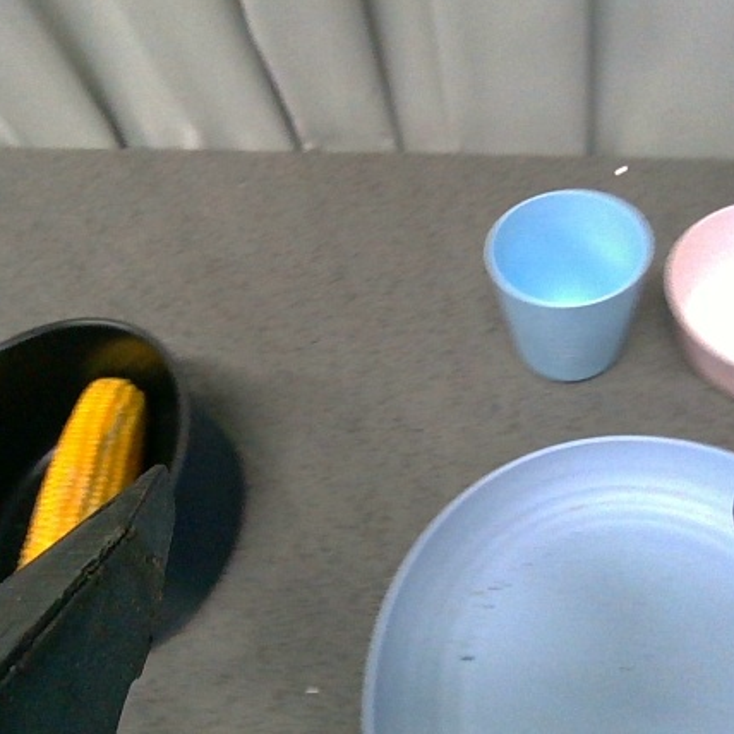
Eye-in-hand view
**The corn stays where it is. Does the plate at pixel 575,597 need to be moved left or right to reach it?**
left

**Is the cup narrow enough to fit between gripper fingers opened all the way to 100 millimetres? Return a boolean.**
true

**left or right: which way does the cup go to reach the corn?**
left

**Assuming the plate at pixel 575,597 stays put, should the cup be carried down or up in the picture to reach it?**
down

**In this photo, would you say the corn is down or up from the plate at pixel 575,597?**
up

